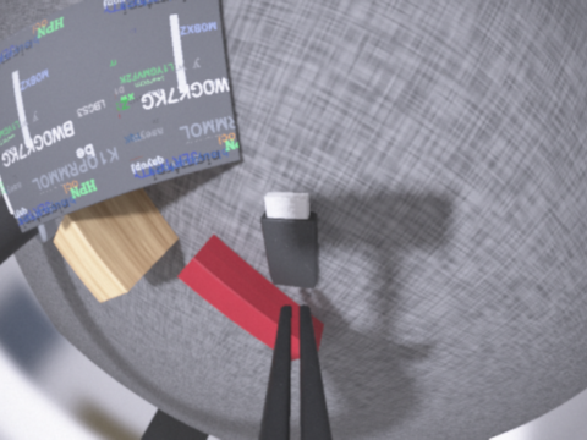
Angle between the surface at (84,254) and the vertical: 90°
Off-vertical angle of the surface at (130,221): 0°
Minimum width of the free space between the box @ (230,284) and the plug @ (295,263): 0.3 inches
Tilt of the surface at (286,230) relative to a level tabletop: 0°
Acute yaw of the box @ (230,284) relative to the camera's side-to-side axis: 42°
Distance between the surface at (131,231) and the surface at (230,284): 2.5 inches
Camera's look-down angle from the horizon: 56°
